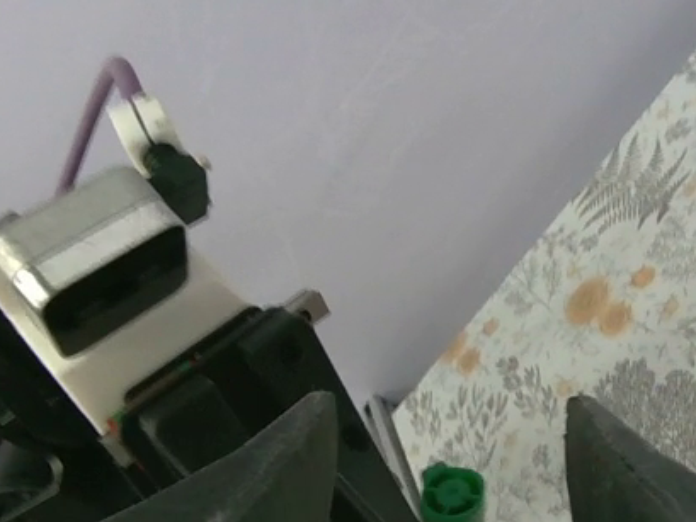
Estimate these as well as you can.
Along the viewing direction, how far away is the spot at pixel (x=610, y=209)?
Approx. 24.6 in.
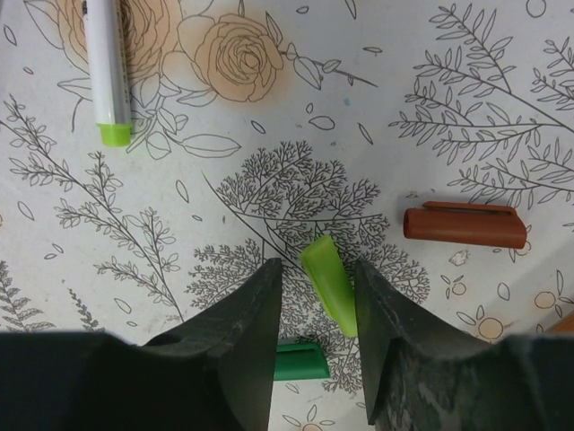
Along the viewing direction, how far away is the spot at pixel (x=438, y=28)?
Approx. 4.7 in.
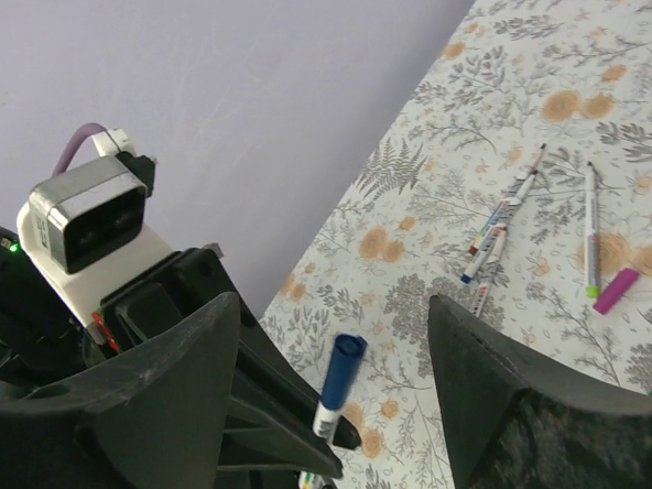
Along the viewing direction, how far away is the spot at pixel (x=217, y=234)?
Approx. 27.5 in.
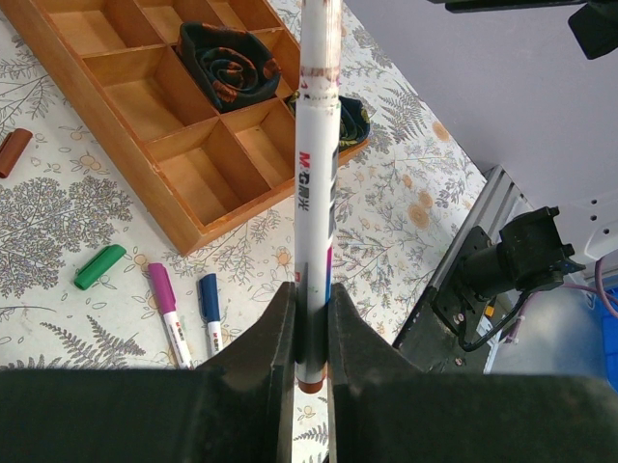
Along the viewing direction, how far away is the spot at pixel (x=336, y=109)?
Approx. 3.6 in.
